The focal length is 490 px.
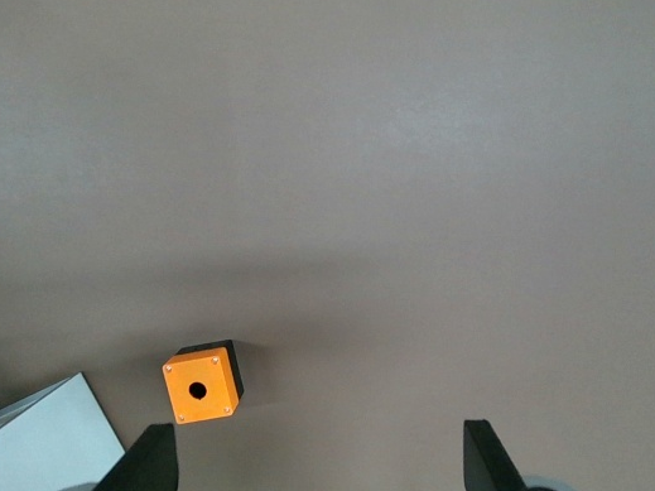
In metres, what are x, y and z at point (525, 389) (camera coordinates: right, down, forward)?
(0.262, 0.190, 0.629)

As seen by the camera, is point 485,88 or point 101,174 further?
point 101,174

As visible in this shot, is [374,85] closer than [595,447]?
Yes

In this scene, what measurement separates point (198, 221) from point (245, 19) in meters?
0.251

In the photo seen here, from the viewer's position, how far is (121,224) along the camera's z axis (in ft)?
2.079

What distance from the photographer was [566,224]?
59.5cm

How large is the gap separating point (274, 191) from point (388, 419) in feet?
1.104

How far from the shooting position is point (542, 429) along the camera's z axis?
0.635m

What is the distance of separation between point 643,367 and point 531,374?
14.6 cm

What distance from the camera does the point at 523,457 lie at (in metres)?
0.643

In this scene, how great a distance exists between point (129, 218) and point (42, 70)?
0.677 ft

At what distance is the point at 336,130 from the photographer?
599 mm

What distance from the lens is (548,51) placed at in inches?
22.34

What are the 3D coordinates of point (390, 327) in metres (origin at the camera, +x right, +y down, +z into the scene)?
(0.082, 0.106, 0.629)

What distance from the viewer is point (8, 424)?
0.512m

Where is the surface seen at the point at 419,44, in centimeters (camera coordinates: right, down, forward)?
(11.0, -23.9, 57.8)

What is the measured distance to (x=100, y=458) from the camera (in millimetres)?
619

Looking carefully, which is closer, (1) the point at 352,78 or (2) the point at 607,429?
(1) the point at 352,78

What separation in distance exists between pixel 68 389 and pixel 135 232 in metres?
0.211

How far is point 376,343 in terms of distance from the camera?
2.079ft

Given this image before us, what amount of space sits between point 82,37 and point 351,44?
32.5cm
